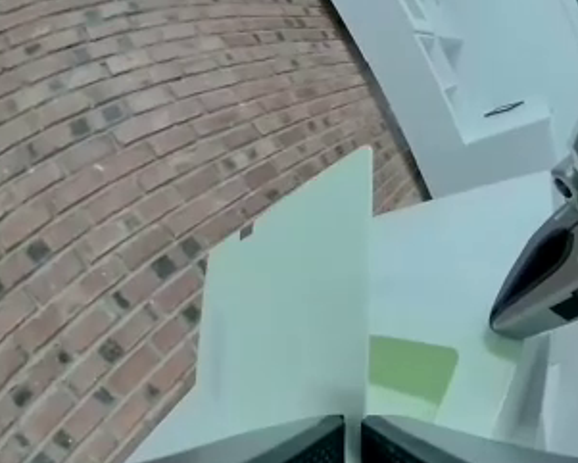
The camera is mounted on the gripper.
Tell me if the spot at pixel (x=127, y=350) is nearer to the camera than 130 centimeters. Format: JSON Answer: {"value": true}
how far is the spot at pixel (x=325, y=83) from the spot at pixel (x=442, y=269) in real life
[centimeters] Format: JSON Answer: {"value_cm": 93.3}
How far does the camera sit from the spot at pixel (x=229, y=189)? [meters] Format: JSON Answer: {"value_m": 0.763}
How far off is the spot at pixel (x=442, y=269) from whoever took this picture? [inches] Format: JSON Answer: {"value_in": 16.6}
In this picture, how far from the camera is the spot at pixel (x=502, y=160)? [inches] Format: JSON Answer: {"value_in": 38.2}
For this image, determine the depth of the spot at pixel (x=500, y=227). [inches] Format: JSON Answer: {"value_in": 16.6}
